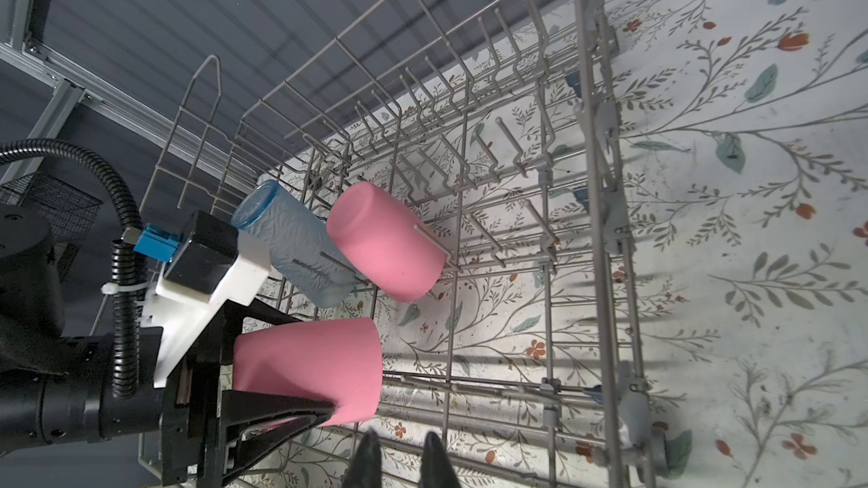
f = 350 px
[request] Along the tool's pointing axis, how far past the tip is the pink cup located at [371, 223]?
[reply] Approximately 212 millimetres
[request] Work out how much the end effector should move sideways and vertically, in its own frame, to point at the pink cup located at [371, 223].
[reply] 20 millimetres left, 26 millimetres down
